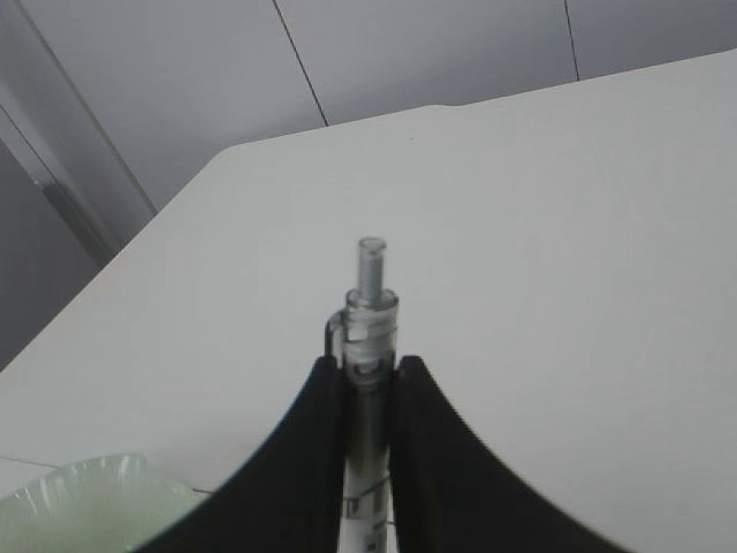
Input: How far into the scene is the point at 136,499, counting from the camera? Reply in plain English.
Output: Relative to the camera, the point at 136,499 sits at a depth of 14.5 inches.
Input: Now determine: the point at 504,70 or the point at 296,118, which is farther from the camera? Reply in plain English.
Output: When the point at 504,70 and the point at 296,118 are compared by camera distance, the farther is the point at 296,118.
Input: am i right that the point at 632,348 is further from camera than the point at 83,103
Return a boolean.
Output: False
Input: Could you estimate how far the point at 92,138 is from the camera? Reply in plain English.
Output: The photo places the point at 92,138 at a depth of 45.9 inches.
Input: distance between the point at 83,103 and the point at 92,138? Reply in plain English.
Output: The point at 92,138 lies at a distance from the point at 83,103 of about 3.7 inches.
